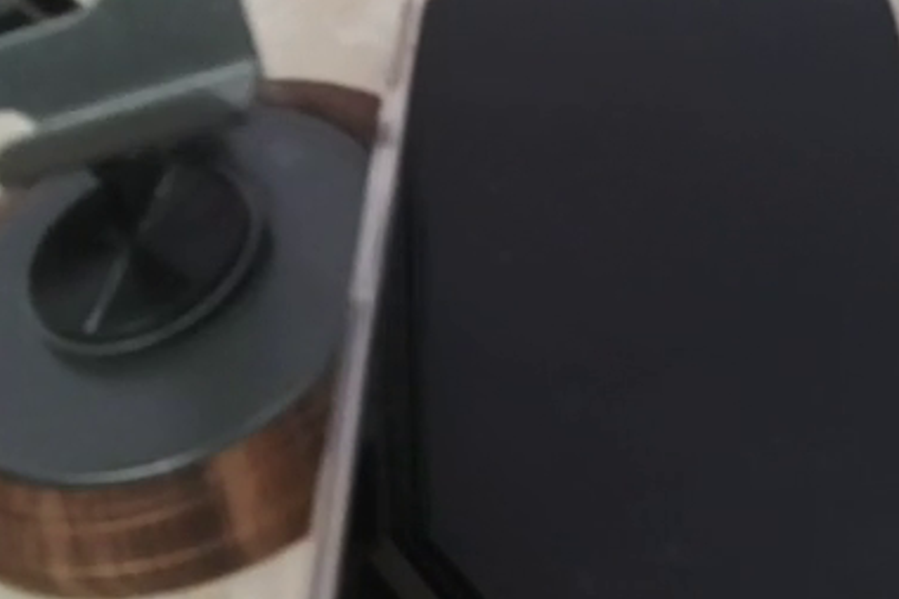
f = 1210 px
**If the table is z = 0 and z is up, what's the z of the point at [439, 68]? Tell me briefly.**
Relative to the table, the height of the point at [439, 68] is 0.02 m.

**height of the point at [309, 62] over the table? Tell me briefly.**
The point at [309, 62] is 0.00 m above the table.

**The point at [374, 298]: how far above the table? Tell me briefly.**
The point at [374, 298] is 0.02 m above the table.

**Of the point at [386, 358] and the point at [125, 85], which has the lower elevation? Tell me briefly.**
The one that's lower is the point at [386, 358].

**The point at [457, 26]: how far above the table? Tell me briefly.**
The point at [457, 26] is 0.02 m above the table.

